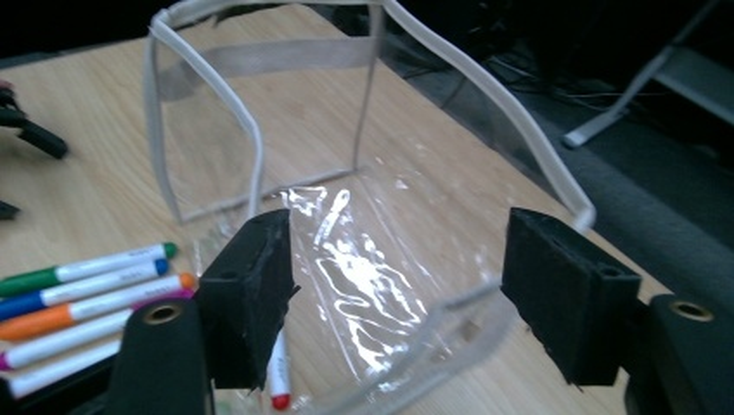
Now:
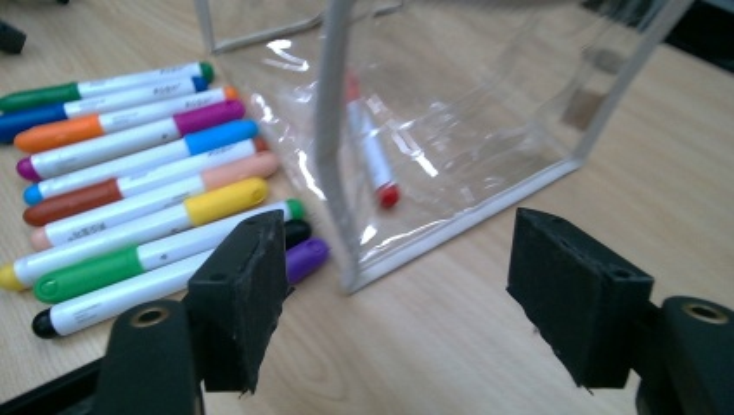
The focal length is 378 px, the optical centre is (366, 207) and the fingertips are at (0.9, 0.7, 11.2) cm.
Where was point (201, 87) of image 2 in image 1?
[162, 270]
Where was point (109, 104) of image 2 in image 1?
[81, 291]
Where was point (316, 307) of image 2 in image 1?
out of view
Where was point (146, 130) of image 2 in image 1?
[109, 320]
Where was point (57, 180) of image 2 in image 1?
[27, 372]
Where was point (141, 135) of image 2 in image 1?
[103, 325]
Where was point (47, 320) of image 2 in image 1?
out of view
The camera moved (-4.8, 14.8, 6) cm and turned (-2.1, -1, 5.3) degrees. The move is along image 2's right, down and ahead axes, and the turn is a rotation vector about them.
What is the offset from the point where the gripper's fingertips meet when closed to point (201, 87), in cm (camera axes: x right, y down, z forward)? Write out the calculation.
In image 1: (162, 270)
Lens distortion: small
With the camera's turn undone = (162, 270) rotated by (2.1, 1, -5.3) degrees = (178, 273)
Disparity in y = 273 - 87 = 186 px
Pixels from centre = 273 - 207 = 66 px
Depth = (focal length × move down - pixels from centre × move ahead) / disparity = (378 × 14.8 - 66 × 6) / 186 = (5594.4 - 396) / 186 = 5198.4 / 186 = 27.9 cm
Right of the camera ≈ -12.3 cm
Down from the camera ≈ -9.0 cm
Offset = (right, down, depth) - fingertips = (-12.3, -9.0, 27.9) - (0.9, 0.7, 11.2) = (-13.2, -9.7, 16.7) cm
Between the fingers? no
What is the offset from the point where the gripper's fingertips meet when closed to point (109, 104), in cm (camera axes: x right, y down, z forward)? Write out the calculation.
In image 1: (81, 291)
Lens distortion: small
With the camera's turn undone = (81, 291) rotated by (2.1, 1, -5.3) degrees = (102, 301)
Disparity in y = 301 - 104 = 197 px
Pixels from centre = 301 - 207 = 94 px
Depth = (focal length × move down - pixels from centre × move ahead) / disparity = (378 × 14.8 - 94 × 6) / 197 = (5594.4 - 564) / 197 = 5030.4 / 197 = 25.5 cm
Right of the camera ≈ -17.5 cm
Down from the camera ≈ -7.0 cm
Offset = (right, down, depth) - fingertips = (-17.5, -7.0, 25.5) - (0.9, 0.7, 11.2) = (-18.4, -7.7, 14.3) cm
Between the fingers? no
